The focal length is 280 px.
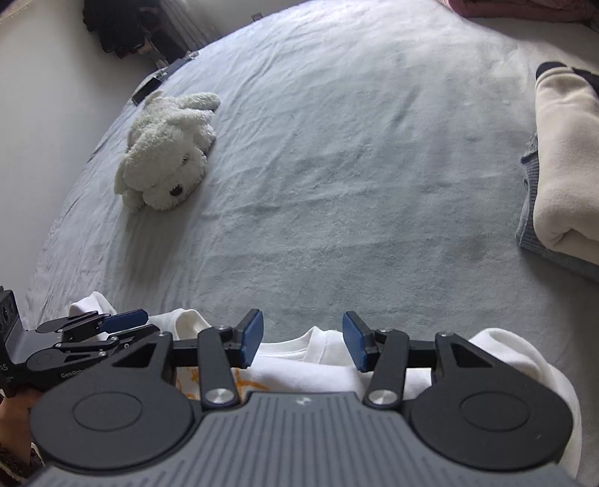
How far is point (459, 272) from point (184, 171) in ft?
1.208

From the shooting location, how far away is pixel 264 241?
285 millimetres

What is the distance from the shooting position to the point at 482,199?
20.6cm

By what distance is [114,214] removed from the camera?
496 millimetres

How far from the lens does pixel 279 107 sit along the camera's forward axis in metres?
0.408

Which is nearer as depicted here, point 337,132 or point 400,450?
point 400,450

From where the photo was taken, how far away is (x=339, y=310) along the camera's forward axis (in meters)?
0.218

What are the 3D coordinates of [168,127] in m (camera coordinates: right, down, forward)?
(-0.189, -0.171, 0.335)

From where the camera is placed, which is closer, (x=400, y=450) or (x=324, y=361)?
(x=400, y=450)

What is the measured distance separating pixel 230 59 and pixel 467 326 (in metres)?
0.917

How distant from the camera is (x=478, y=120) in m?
0.242

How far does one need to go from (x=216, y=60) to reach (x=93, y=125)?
1436 millimetres

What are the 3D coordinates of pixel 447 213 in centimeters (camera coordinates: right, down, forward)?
(12.6, -3.0, 21.6)

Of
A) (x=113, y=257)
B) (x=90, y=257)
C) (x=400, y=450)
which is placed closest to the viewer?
(x=400, y=450)

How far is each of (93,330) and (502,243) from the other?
15.88 inches

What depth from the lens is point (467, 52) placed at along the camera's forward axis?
0.997 ft

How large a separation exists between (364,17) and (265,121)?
0.470 m

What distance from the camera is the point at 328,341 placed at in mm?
199

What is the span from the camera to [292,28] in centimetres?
64.9

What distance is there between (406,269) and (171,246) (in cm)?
29.6

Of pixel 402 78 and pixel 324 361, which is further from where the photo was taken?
pixel 402 78

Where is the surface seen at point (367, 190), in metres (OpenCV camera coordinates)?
(0.064, -0.056, 0.262)

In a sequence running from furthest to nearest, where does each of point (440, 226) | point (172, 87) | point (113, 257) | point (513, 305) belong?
point (172, 87) → point (113, 257) → point (440, 226) → point (513, 305)
